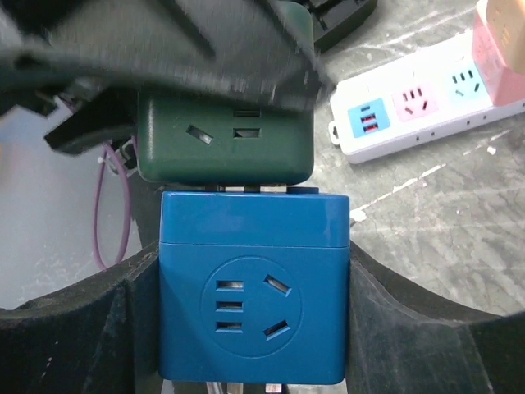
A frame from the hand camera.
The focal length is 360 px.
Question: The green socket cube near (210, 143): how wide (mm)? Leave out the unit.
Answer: 25

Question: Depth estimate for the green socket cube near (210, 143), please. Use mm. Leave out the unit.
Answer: 108

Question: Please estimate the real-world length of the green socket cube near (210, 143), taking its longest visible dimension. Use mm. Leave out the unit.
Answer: 55

